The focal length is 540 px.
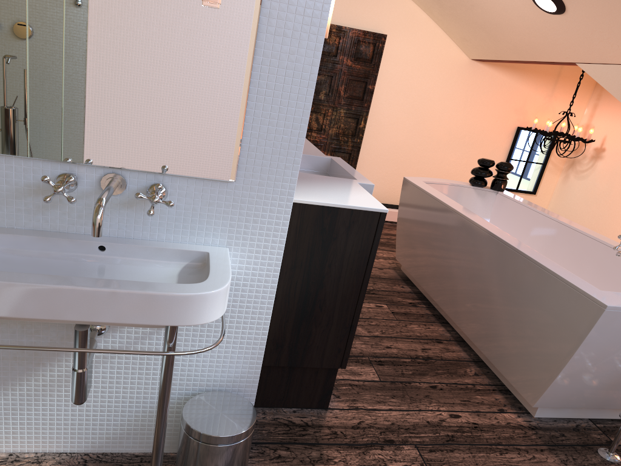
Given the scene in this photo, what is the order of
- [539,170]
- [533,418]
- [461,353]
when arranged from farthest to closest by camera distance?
1. [539,170]
2. [461,353]
3. [533,418]

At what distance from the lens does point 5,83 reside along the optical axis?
1.23m

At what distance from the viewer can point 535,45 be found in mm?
3717

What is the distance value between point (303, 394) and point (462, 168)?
12.5ft

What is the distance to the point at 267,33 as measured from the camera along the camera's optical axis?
1312mm

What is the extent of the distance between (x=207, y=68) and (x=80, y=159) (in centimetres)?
39

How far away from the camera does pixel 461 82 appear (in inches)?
196

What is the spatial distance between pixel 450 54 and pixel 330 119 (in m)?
1.24

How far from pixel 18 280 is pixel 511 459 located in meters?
1.83

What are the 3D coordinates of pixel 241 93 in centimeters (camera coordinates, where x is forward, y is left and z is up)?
(133, 17, 40)

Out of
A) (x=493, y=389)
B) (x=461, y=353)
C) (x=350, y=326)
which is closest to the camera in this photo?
(x=350, y=326)

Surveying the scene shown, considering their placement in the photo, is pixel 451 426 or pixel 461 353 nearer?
pixel 451 426

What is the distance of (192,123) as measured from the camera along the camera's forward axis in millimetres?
1339

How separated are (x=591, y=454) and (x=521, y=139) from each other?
3.78m

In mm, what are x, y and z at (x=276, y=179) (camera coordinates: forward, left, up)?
(1450, 91, 203)

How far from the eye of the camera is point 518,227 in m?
3.55

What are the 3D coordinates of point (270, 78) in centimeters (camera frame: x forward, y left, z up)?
(135, 10, 44)

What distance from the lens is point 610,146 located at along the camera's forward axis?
4.91 m

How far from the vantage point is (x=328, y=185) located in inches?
80.0

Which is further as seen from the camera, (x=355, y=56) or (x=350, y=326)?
(x=355, y=56)

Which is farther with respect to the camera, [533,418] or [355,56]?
[355,56]

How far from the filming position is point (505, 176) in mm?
3802

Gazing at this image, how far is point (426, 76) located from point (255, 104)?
155 inches
